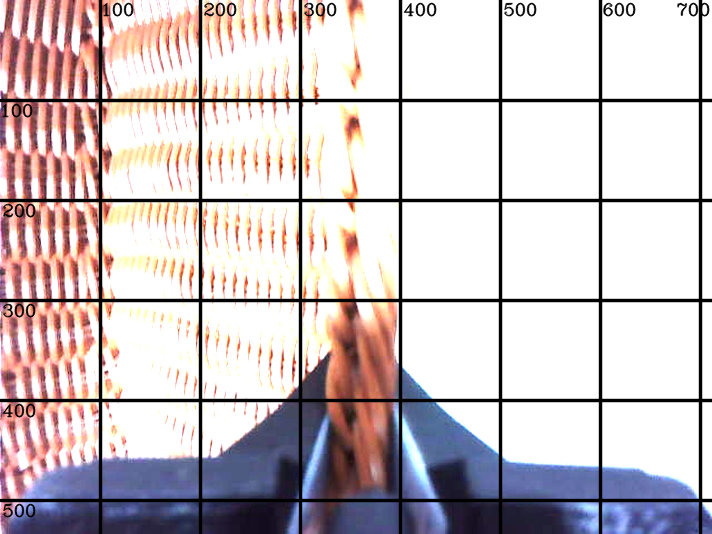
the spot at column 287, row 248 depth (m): 0.188
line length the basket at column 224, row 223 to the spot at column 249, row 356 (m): 0.055
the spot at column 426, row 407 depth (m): 0.098
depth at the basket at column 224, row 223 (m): 0.203
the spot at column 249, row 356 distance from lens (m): 0.197
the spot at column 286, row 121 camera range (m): 0.186
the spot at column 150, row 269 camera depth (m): 0.227
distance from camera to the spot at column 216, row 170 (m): 0.204
